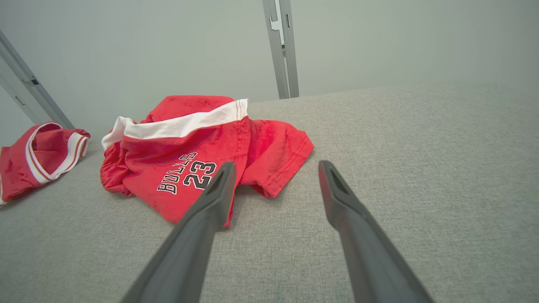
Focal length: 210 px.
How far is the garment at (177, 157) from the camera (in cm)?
28.7
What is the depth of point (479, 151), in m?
0.232
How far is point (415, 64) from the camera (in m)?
0.670
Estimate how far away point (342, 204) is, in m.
0.080
